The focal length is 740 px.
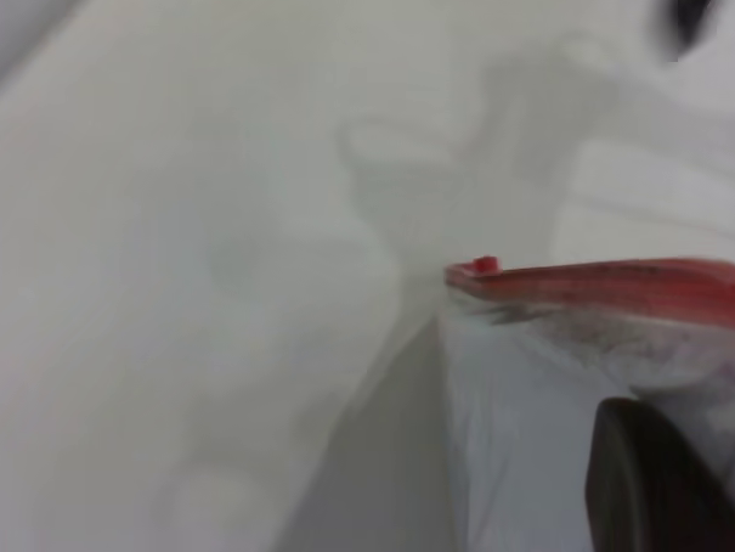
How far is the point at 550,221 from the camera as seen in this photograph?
45.2 centimetres

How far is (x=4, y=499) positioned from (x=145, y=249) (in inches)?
5.16

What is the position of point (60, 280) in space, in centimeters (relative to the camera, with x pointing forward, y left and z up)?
(34.9, 14.2, -0.2)

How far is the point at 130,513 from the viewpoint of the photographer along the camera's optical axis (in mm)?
298

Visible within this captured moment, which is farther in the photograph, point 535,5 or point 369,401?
point 535,5

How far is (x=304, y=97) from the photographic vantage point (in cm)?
45.9

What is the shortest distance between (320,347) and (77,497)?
0.125 metres

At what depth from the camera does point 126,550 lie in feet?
0.953

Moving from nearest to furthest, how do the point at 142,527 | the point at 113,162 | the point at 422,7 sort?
the point at 142,527, the point at 113,162, the point at 422,7

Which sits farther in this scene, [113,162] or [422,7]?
[422,7]

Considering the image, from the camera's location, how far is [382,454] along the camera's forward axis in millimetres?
341

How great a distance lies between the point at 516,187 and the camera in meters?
0.461

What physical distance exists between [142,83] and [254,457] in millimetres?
233

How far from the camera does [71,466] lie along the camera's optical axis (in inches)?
11.95

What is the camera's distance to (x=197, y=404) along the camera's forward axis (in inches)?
13.06

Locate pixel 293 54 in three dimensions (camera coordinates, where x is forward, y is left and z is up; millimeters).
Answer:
(478, 47, 141)

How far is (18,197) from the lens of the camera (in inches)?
14.49

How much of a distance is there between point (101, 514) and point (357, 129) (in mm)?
263

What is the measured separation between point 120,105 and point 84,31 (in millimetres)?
61

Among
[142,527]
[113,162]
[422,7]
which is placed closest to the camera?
[142,527]

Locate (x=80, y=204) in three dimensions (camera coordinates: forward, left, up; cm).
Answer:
(37.6, 14.3, 3.5)

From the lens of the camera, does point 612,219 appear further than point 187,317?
Yes
